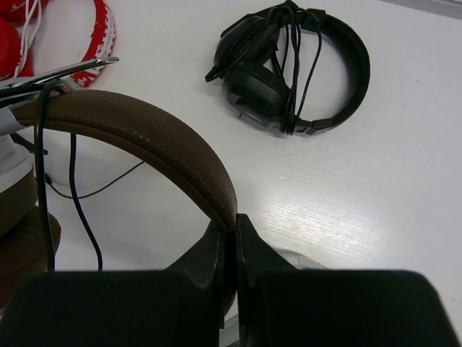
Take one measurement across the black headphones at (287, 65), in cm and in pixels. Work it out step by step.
Real span ≈ 18.6 cm
Edge pixels: (220, 40), (364, 94)
Span in the image = sqrt((364 - 220)^2 + (94 - 40)^2) = 154 px
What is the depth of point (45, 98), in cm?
9.7
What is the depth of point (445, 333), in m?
0.030
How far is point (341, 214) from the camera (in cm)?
37.0
